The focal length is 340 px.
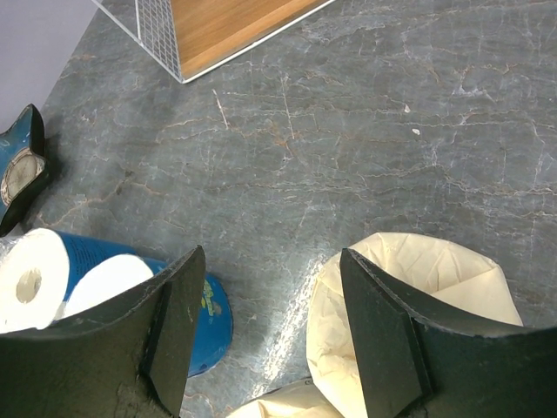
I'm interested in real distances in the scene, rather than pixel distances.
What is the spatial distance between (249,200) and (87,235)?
24.9 cm

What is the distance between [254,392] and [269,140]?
255 mm

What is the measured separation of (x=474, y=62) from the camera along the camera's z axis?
0.310 metres

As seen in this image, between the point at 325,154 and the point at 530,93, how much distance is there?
18.1 cm

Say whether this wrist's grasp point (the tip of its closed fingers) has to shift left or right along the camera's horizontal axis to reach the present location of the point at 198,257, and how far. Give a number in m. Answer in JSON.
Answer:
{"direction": "left", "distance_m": 0.030}

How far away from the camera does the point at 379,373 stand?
9.8 centimetres

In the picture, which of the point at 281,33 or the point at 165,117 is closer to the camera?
the point at 281,33

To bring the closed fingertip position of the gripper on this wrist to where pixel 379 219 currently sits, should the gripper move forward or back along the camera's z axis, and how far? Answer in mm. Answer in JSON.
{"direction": "forward", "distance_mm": 159}

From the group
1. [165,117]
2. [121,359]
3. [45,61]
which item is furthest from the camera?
[45,61]

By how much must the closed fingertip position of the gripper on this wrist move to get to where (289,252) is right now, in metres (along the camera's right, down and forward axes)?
(0.014, 0.022, 0.186)

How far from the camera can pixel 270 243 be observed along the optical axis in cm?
34.6

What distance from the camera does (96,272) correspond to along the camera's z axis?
0.288 m

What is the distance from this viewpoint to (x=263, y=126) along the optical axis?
0.387m

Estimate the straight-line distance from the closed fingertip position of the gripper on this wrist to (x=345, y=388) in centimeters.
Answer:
8.5

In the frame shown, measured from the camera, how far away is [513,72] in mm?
294

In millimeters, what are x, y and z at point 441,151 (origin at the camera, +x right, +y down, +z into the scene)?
(147, -51, 301)

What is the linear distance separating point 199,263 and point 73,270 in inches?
9.12

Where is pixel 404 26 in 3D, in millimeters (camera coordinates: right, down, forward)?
(132, -189, 348)

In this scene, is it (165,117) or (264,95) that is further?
(165,117)

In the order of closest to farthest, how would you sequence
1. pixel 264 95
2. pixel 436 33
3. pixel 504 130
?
pixel 504 130
pixel 436 33
pixel 264 95

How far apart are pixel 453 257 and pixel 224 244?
243mm

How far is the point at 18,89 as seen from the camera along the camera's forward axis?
0.607m

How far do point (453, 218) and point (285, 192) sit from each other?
0.521ft

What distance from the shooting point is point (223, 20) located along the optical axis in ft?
1.449

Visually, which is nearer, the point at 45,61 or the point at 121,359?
the point at 121,359

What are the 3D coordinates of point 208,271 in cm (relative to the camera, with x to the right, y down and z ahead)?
(-7.4, 6.6, 36.7)

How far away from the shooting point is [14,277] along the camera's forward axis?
33.5 cm
